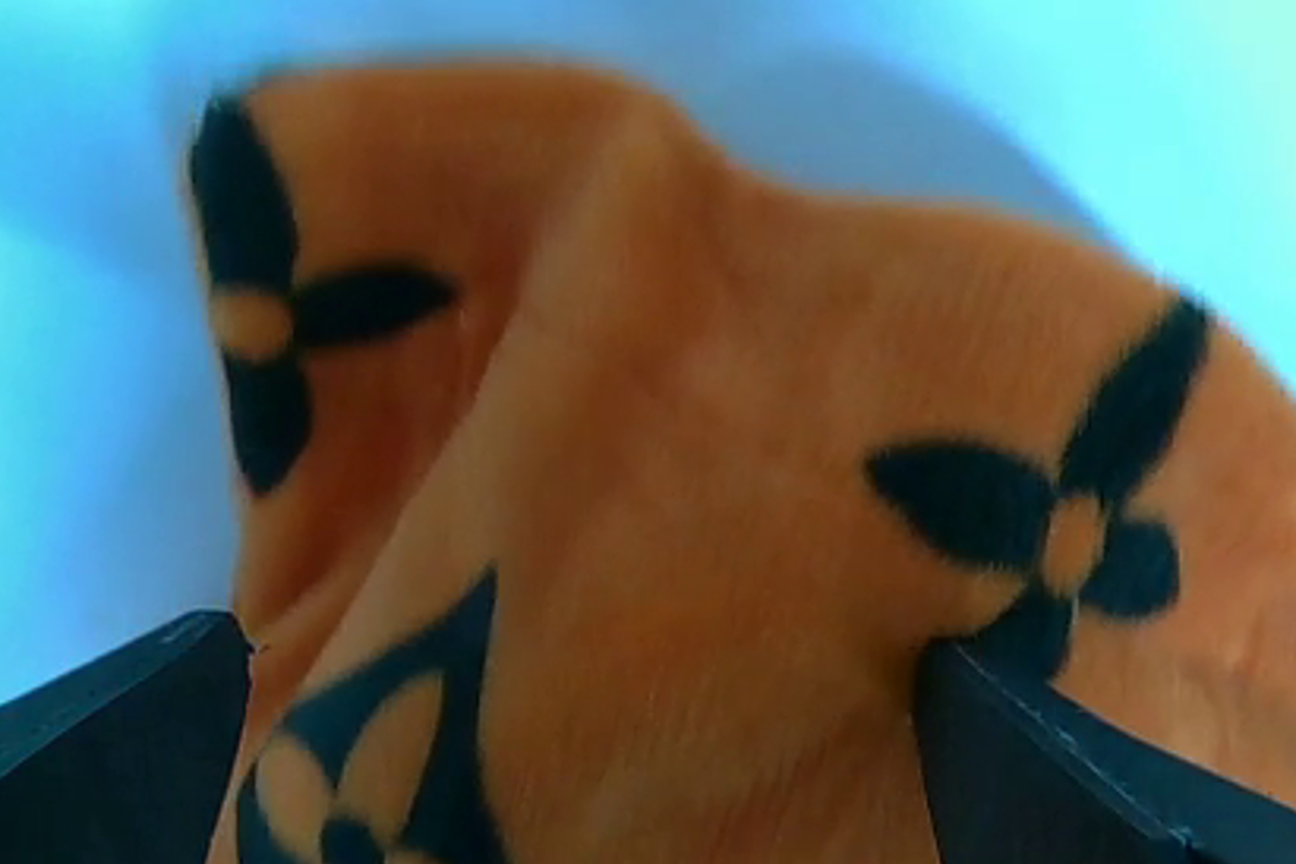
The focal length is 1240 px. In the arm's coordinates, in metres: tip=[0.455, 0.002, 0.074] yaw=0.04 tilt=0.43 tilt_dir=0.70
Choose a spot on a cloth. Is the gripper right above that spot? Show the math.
Cloth: at (635, 443)
Going straight down, the gripper lands at: (574, 648)
Gap right in the image ≈ 0.010 m
Gap up in the image ≈ 0.024 m
Image right, in the arm's axes = (cos(yaw), sin(yaw)) = (cos(0.04), sin(0.04)) = (0.999, 0.040)
Image up, in the arm's axes = (-sin(yaw), cos(yaw)) = (-0.040, 0.999)
Move = gap right * image right + gap up * image up = 0.010 * (0.999, 0.040) + 0.024 * (-0.040, 0.999) = (0.009, 0.024) m
New position = tip + move = (0.455, 0.002) + (0.009, 0.024) = (0.464, 0.026) m
Distance to move = sqrt(0.009^2 + 0.024^2) = 0.026 m
Lined up (within 0.02 m)? 0.026 >= 0.02, so no
